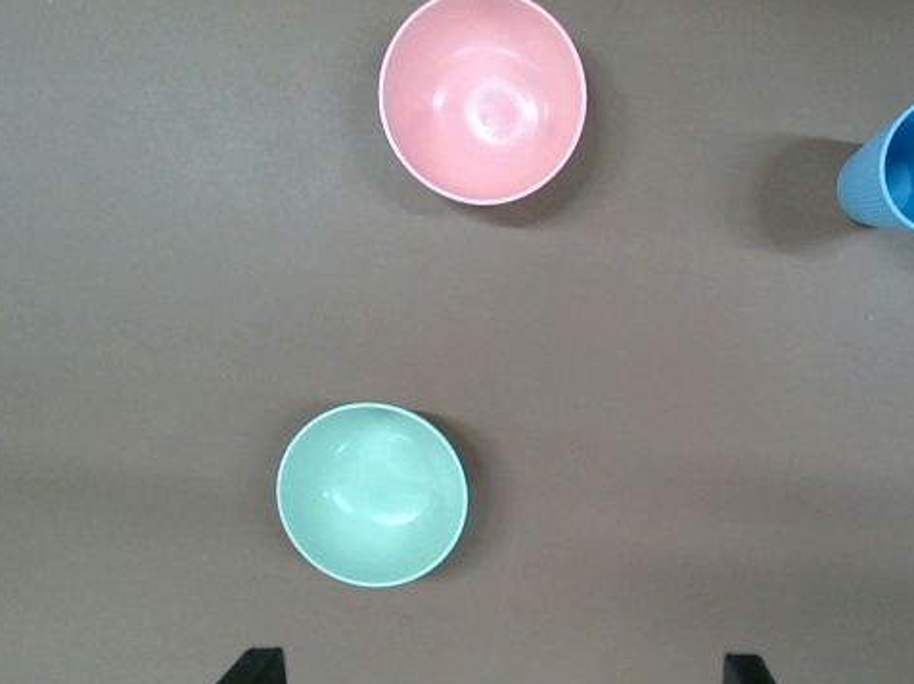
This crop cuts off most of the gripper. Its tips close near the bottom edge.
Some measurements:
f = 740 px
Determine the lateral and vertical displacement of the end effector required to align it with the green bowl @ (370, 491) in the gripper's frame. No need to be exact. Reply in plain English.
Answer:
Aligning the claw with the green bowl @ (370, 491) in the gripper's own frame takes 132 millimetres to the left and 59 millimetres down.
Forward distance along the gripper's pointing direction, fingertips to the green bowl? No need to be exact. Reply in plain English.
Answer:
The along-axis distance from the fingertips to the green bowl works out to 408 millimetres.
